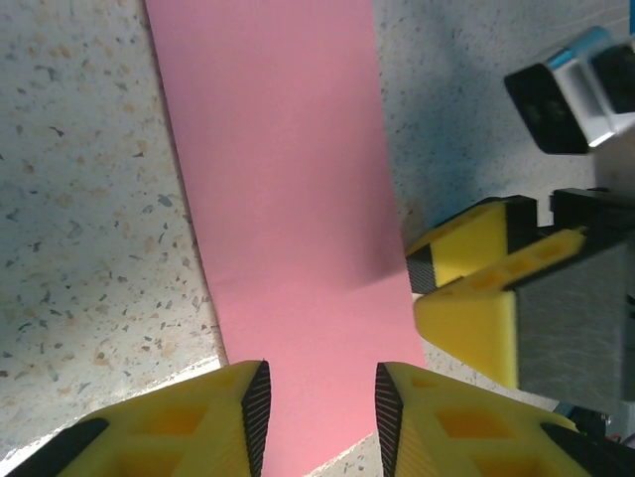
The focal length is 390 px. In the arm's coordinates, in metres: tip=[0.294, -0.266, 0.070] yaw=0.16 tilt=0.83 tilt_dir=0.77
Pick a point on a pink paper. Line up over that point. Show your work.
Pink paper: pixel (272, 79)
Going straight down, the gripper lands at: (213, 329)
Gap right in the picture ≈ 0.024 m
Gap up in the picture ≈ 0.093 m
Picture right, in the arm's axes = (cos(yaw), sin(yaw)) = (cos(0.16), sin(0.16)) = (0.987, 0.159)
Picture up, in the arm's axes = (-sin(yaw), cos(yaw)) = (-0.159, 0.987)
Move = gap right × picture right + gap up × picture up = 0.024 × (0.987, 0.159) + 0.093 × (-0.159, 0.987) = (0.009, 0.096) m
New position = tip + move = (0.294, -0.266) + (0.009, 0.096) = (0.303, -0.170) m
Distance to move = √(0.009² + 0.096²) = 0.096 m
Lined up before moving (within 0.02 m)? 0.096 ≥ 0.02, so no
